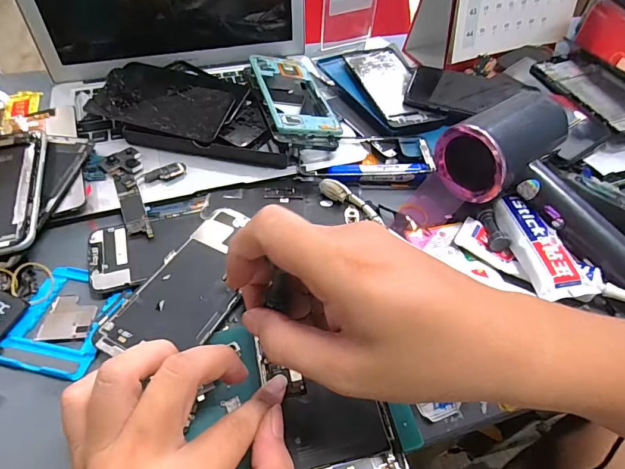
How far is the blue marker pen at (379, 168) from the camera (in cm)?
40.7
